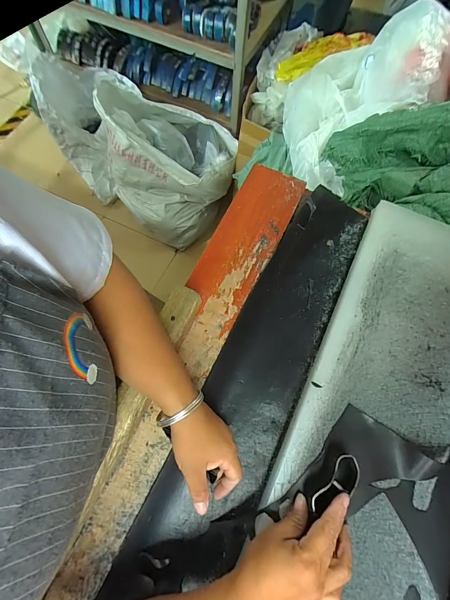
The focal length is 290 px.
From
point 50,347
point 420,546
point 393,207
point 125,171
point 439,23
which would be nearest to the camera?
point 50,347

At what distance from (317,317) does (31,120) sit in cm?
190.3

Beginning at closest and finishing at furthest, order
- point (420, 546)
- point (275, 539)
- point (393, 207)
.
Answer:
point (275, 539) < point (420, 546) < point (393, 207)

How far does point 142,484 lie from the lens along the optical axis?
0.386 meters

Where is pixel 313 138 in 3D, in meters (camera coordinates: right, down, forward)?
(0.294, -0.533, 0.966)

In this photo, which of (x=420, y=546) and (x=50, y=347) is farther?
(x=420, y=546)

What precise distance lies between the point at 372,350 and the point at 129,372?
0.347 metres

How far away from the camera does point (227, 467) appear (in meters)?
0.350

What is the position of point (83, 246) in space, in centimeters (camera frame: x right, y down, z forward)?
(-14.2, -5.3, 29.3)

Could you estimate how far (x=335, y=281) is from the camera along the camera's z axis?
508 millimetres

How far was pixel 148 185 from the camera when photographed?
1.323m

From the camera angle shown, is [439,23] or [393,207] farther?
[439,23]

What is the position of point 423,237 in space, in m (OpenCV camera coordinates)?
(0.339, -0.107, 0.499)

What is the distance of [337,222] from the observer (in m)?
0.536

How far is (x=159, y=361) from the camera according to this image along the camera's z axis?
1.126 ft

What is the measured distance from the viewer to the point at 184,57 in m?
1.106

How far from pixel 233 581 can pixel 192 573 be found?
102mm

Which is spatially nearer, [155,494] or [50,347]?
[50,347]

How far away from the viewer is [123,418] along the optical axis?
0.377 metres

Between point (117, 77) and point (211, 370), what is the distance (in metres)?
1.277

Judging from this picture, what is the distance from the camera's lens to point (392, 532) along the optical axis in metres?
0.359

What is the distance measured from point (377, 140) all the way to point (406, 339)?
1.283 feet

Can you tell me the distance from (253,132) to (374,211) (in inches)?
29.78
